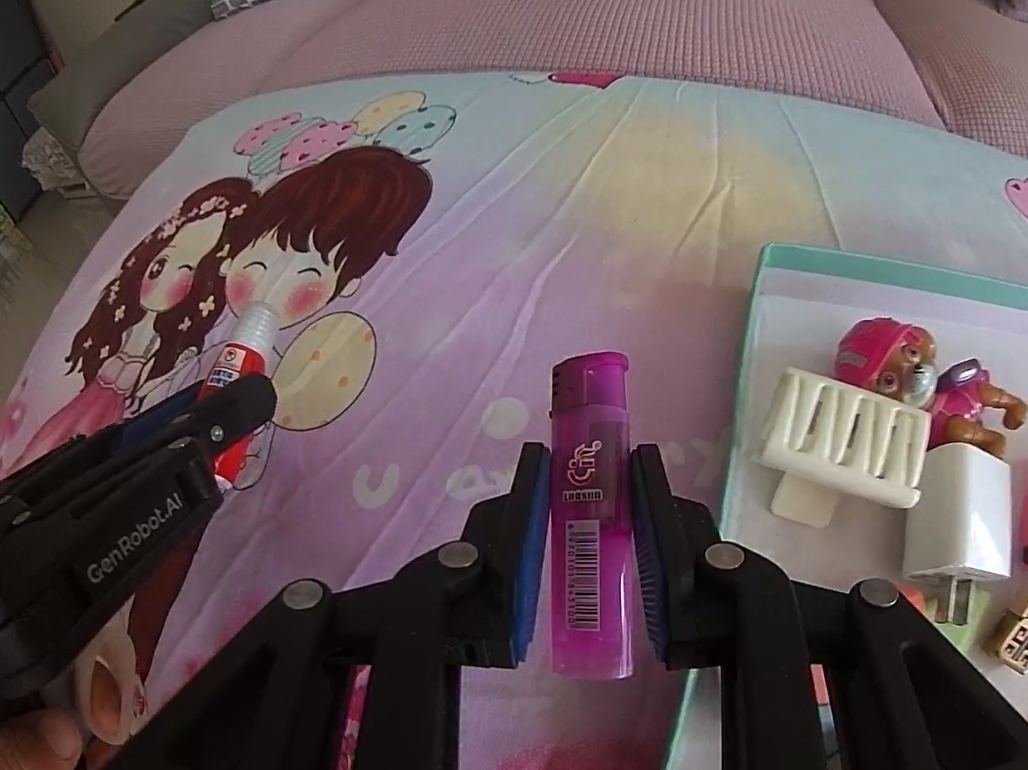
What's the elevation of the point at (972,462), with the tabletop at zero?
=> It's 4.0 cm up.
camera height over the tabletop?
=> It's 18.1 cm up.
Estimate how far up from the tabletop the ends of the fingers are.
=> I'd estimate 5.4 cm.
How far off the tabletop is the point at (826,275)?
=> It's 1.9 cm up.
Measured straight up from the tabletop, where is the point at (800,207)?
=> It's 0.0 cm up.
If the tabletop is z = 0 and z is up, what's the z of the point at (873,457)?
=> It's 4.8 cm up.
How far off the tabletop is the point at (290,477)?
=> Its height is 0.0 cm.
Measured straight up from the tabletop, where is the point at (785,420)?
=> Its height is 4.8 cm.
